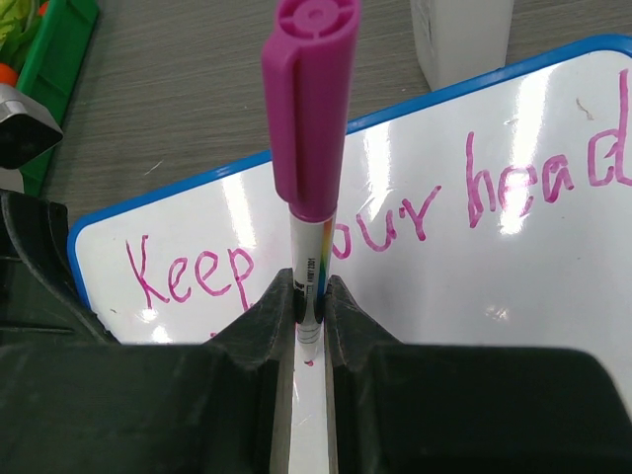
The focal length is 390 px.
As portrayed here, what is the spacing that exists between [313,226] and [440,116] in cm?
10.5

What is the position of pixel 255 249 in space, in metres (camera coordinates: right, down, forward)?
(-0.030, 0.006, 0.190)

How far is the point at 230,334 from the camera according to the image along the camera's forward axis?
8.6 centimetres

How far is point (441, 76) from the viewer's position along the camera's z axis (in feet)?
0.87

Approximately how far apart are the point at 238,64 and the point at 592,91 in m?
0.35

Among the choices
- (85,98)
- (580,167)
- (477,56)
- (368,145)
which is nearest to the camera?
(580,167)

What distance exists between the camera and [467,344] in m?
0.17

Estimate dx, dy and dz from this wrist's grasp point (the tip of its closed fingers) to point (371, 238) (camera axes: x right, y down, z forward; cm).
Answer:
(2.7, -1.7, 2.3)

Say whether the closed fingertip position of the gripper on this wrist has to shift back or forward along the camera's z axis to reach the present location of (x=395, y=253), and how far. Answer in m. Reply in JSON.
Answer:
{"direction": "forward", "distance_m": 0.019}

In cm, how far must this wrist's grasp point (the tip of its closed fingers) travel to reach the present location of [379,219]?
4.5

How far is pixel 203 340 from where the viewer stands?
0.20 meters

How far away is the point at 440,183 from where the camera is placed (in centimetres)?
16.1

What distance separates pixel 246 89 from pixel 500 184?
308mm

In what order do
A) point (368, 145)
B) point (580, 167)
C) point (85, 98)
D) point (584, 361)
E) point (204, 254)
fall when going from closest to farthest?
point (584, 361)
point (580, 167)
point (368, 145)
point (204, 254)
point (85, 98)

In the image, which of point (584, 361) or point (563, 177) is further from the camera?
point (563, 177)

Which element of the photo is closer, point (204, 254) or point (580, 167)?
point (580, 167)

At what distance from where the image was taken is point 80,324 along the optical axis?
216 mm

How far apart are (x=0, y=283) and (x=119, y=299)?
6.7cm

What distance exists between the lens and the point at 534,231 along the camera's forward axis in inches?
5.80

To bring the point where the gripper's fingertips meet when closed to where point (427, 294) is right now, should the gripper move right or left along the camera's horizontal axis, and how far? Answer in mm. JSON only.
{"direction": "right", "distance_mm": 49}

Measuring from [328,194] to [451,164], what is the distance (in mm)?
104

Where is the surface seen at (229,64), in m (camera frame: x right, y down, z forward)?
(-0.095, -0.185, 0.415)

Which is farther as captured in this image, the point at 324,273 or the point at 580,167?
the point at 580,167

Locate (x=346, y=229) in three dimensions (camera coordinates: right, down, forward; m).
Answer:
(0.013, -0.003, 0.176)

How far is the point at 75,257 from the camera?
0.740 feet

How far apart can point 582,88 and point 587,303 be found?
0.08 meters

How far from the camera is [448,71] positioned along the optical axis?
26.0 cm
